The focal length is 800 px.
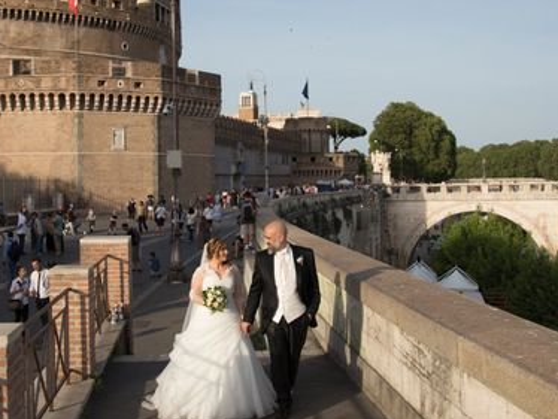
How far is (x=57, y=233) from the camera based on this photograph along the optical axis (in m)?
21.2

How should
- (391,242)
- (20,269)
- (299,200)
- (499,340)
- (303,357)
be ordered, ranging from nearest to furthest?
1. (499,340)
2. (303,357)
3. (20,269)
4. (299,200)
5. (391,242)

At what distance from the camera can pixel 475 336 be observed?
4058mm

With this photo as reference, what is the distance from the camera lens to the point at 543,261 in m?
35.3

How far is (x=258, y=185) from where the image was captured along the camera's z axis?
63384mm

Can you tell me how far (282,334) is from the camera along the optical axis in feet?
19.0

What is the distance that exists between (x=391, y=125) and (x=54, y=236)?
61.4m

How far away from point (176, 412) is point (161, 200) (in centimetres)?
2564

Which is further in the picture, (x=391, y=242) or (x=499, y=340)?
(x=391, y=242)

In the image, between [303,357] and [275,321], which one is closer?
[275,321]

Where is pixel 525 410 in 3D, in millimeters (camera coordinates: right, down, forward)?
(1014, 825, 3374)

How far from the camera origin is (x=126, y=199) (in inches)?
1433

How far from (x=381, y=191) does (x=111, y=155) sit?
2211 cm

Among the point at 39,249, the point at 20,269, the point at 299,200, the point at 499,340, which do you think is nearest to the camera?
the point at 499,340

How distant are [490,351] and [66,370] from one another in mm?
3874

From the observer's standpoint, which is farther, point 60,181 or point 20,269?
point 60,181

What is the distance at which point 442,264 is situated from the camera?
4282 centimetres

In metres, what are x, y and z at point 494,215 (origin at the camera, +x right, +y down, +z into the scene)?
(13.60, 0.35, 51.03)

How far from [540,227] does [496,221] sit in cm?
644

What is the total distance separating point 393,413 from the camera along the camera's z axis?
547 centimetres

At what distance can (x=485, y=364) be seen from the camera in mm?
3773

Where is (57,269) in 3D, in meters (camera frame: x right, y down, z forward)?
(-1.94, 0.52, 6.97)

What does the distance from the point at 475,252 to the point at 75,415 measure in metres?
35.5
